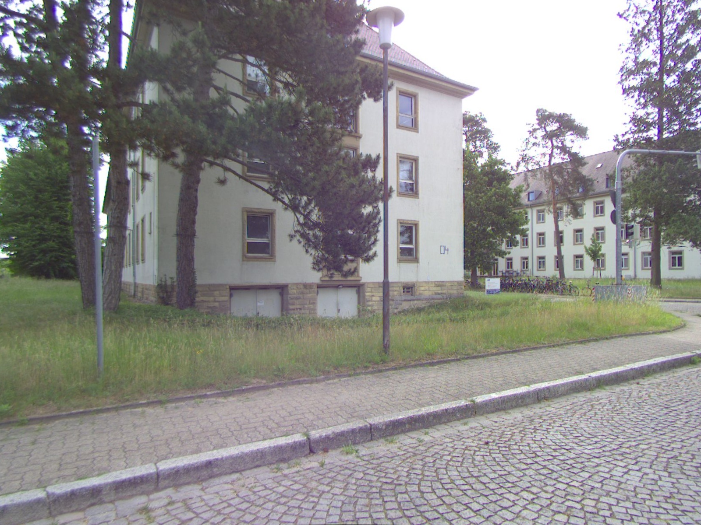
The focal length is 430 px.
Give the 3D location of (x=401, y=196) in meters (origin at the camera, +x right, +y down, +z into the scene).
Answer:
(2.79, -3.45, 23.43)

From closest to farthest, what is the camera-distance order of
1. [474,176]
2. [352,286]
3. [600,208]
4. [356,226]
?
[356,226], [352,286], [474,176], [600,208]

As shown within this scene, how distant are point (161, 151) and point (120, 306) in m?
4.71

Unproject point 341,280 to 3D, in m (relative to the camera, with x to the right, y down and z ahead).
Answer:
(-0.44, 0.86, 21.53)

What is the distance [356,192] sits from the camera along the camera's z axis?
10.1 m

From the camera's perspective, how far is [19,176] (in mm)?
41208

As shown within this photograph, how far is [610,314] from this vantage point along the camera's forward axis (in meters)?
11.1

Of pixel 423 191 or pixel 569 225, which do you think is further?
pixel 569 225

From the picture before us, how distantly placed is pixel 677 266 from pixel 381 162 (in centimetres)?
5763

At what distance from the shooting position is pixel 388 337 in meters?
7.55

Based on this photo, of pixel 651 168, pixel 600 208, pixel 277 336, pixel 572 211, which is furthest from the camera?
pixel 600 208

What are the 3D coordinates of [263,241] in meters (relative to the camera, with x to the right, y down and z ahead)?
(-4.41, -1.02, 22.02)

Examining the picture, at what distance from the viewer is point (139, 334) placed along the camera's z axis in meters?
7.04

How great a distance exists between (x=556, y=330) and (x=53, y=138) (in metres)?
10.7

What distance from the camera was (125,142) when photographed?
27.2ft

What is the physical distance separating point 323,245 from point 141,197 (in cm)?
1308

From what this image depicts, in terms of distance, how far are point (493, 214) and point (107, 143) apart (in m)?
32.6

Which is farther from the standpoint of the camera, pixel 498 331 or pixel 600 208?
pixel 600 208

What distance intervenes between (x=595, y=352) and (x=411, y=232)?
55.3ft

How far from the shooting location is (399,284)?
23266mm

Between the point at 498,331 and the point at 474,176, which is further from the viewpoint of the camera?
the point at 474,176

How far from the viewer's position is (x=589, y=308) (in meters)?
11.5

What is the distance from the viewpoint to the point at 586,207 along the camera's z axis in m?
59.7
